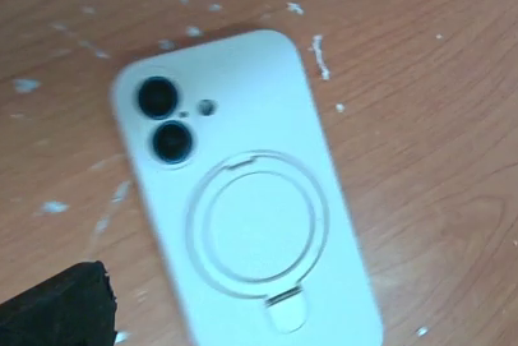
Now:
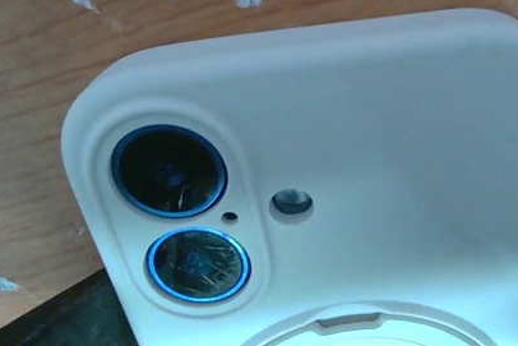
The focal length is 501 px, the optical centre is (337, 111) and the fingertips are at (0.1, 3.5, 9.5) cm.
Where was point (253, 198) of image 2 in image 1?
[192, 104]
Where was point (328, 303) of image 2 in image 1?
[230, 155]
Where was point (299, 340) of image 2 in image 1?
[221, 176]
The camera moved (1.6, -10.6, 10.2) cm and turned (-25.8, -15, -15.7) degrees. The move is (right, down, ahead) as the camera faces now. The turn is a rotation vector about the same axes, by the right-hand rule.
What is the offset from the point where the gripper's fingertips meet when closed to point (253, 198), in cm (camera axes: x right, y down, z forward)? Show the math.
In image 1: (192, 104)
Lens distortion: small
Corrected for the turn = (192, 104) rotated by (25.8, 15, 15.7) degrees = (359, -159)
Parallax in y = -159 - 198 = -357 px
Pixels from centre = -159 - 111 = -270 px
Depth = (focal length * move down - pixels from centre * move ahead) / parallax = (501 * (-10.6) - (-270) * 10.2) / (-357) = (-5310.6 - (-2754)) / (-357) = -2556.6 / (-357) = 7.2 cm
Right of the camera = (x - centre x) * depth / focal length = (253 - 337) * 7.2 / 501 = -1.2 cm
Down from the camera = (y - centre y) * depth / focal length = (198 - 111) * 7.2 / 501 = 1.3 cm
From the fingertips = (right, down, depth) - fingertips = (-1.2, 1.3, 7.2) - (0.1, 3.5, 9.5) = (-1.3, -2.2, -2.3) cm
Is that point where the fingertips would close? no
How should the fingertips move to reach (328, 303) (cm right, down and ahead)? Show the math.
In image 1: (230, 155)
Lens distortion: small
Corrected for the turn = (230, 155) rotated by (25.8, 15, 15.7) degrees = (385, -90)
Parallax in y = -90 - 303 = -393 px
Pixels from centre = -90 - 111 = -201 px
Depth = (focal length * move down - pixels from centre * move ahead) / parallax = (501 * (-10.6) - (-201) * 10.2) / (-393) = (-5310.6 - (-2050.2)) / (-393) = -3260.4 / (-393) = 8.3 cm
Right of the camera = (x - centre x) * depth / focal length = (328 - 337) * 8.3 / 501 = -0.1 cm
Down from the camera = (y - centre y) * depth / focal length = (303 - 111) * 8.3 / 501 = 3.2 cm
From the fingertips = (right, down, depth) - fingertips = (-0.1, 3.2, 8.3) - (0.1, 3.5, 9.5) = (-0.2, -0.3, -1.2) cm
Is that point where the fingertips would close? yes
